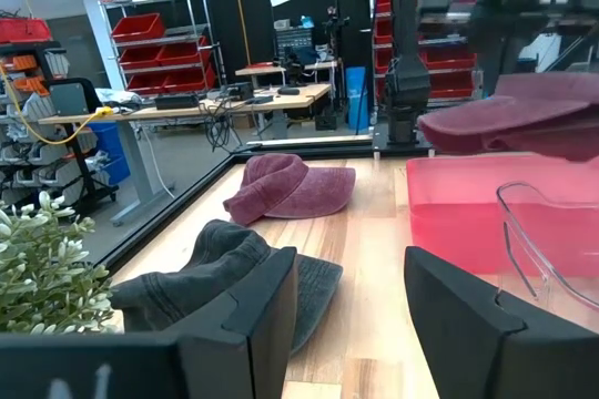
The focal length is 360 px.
**Question:** What is the remaining forward travel for the fingers to reach the maroon cap at 288,190?
**Answer:** For the fingertips to be even with the maroon cap at 288,190, the arm must advance 408 mm.

**Question:** For the next grasp on the maroon cap at 288,190, shift left or shift right?
**Answer:** From the hand's current position, the maroon cap at 288,190 is to the left.

